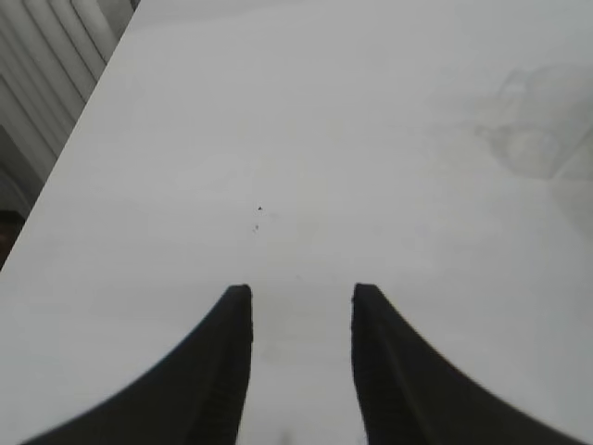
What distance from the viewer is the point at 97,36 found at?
0.662 m

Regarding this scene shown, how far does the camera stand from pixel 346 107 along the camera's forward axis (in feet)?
1.657

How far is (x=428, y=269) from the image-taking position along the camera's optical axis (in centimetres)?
39.1

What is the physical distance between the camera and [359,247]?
1.337ft

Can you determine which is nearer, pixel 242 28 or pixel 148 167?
pixel 148 167

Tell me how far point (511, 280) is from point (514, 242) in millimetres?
37

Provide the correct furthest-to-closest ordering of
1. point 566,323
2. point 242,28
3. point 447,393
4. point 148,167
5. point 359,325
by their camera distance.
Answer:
point 242,28, point 148,167, point 566,323, point 359,325, point 447,393

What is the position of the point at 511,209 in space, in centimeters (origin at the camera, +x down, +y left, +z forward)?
(0.0, -18.3, 42.0)

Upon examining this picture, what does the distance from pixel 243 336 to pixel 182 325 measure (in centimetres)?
29.0

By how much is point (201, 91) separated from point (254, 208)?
0.173m

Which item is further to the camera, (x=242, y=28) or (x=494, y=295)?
(x=242, y=28)

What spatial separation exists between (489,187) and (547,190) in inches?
1.94

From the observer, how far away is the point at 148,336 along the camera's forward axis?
0.372 meters

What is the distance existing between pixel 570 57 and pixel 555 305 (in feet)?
0.999

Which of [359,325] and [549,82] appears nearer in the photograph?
[359,325]

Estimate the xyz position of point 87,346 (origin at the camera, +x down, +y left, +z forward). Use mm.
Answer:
(104, 164, 369)

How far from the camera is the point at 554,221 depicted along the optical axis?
16.15 inches

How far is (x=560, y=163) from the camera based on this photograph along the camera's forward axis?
1.465ft

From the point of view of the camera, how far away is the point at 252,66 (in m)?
0.550

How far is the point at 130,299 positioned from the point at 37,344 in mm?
73

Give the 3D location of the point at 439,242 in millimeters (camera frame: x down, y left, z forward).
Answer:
(27, -116, 405)

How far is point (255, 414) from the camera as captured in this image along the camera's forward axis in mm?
337

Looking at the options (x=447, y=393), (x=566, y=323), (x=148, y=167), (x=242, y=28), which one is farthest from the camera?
(x=242, y=28)
